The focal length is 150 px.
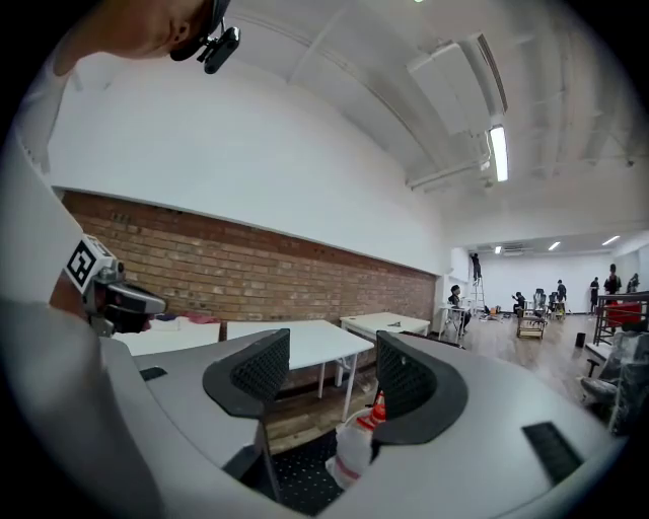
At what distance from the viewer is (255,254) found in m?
1.055

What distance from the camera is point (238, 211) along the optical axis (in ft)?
2.878

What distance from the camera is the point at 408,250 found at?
2051mm

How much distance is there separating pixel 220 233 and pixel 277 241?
0.419 meters

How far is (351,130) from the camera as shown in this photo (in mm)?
1542

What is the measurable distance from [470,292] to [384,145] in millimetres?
6198

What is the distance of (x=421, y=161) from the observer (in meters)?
2.059

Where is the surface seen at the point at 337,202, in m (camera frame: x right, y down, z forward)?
(0.068, -0.513, 1.343)

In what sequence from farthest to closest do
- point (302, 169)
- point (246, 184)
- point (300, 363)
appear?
1. point (302, 169)
2. point (246, 184)
3. point (300, 363)

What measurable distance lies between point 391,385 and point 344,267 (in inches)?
57.63

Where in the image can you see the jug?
(358,456)

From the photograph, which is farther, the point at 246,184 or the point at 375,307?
the point at 375,307

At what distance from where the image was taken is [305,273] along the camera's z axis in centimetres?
128.3

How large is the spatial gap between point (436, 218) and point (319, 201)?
3.054m

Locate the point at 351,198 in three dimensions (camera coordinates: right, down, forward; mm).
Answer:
(215, -600, 1451)

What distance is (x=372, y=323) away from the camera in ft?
4.315

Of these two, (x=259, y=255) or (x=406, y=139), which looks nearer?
(x=259, y=255)

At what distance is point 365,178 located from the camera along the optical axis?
1604mm
